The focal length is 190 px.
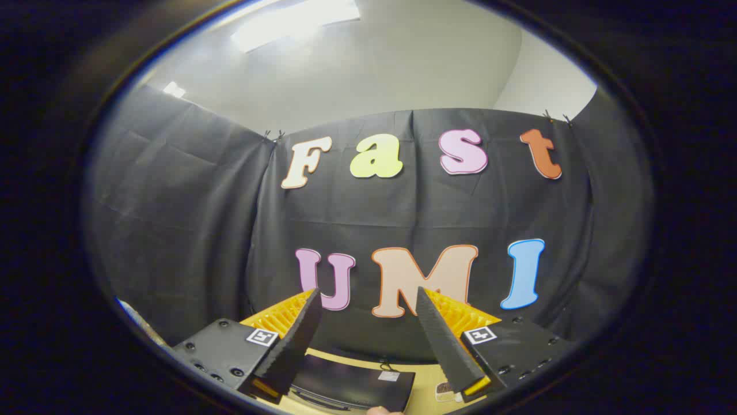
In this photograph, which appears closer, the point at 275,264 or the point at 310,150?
the point at 275,264

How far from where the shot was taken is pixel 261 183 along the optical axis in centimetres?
94.5

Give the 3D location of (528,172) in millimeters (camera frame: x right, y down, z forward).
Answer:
(610, -192, 540)

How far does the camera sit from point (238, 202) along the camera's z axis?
31.68 inches

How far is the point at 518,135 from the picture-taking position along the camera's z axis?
22.95 inches

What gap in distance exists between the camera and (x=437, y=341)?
7.9cm

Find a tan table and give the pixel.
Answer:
[427,380]

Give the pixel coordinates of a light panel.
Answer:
(293, 22)

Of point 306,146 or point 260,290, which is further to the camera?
point 306,146

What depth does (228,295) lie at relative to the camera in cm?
62.6

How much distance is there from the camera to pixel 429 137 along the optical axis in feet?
2.399

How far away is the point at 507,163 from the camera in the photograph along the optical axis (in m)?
0.580

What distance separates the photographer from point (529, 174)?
53.7 cm

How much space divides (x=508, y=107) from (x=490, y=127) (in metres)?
1.351

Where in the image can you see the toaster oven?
[350, 380]

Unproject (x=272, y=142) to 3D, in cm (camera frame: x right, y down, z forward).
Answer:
(-67.5, -56.1, 104.8)

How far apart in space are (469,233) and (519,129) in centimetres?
62.7

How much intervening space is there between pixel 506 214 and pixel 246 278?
1.203 metres

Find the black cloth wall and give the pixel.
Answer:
[189,230]

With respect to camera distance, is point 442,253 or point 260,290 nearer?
point 442,253

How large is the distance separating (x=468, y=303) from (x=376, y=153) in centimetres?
76.3
